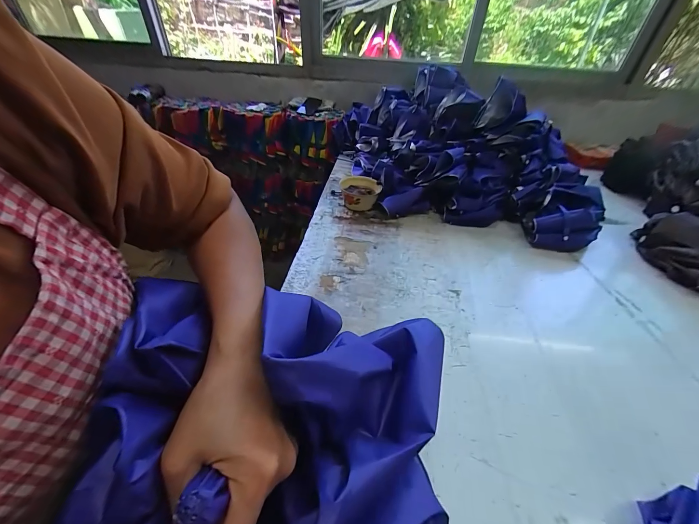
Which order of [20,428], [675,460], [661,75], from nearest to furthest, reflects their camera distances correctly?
[20,428], [675,460], [661,75]

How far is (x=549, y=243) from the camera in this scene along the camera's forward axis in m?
0.830

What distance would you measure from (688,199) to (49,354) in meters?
1.487

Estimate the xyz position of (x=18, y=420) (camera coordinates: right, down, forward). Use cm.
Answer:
(-15.3, 7.3, 13.6)

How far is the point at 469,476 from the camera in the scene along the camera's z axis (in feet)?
1.369

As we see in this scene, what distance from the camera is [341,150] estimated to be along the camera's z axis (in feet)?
4.301

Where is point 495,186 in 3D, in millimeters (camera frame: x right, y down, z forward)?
(446, -231, 897)

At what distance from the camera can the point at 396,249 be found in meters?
0.812

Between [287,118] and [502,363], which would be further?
[287,118]

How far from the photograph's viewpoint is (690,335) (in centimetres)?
62.3

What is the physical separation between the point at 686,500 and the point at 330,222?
32.97 inches

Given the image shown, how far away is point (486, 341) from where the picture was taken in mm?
600

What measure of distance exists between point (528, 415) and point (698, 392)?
0.341m

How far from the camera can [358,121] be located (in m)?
1.305

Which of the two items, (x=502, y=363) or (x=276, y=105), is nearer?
(x=502, y=363)

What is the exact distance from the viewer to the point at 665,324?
0.652 meters

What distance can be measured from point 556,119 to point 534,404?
133.5cm

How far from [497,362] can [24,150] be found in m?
0.653

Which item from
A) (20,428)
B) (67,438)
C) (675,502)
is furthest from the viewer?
(675,502)

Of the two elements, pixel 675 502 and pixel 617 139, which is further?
pixel 617 139

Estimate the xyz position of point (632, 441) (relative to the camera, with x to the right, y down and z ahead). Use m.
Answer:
(0.443, 0.282, 0.460)

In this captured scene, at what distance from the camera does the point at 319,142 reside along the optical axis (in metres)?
1.396

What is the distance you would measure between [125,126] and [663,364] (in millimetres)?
897
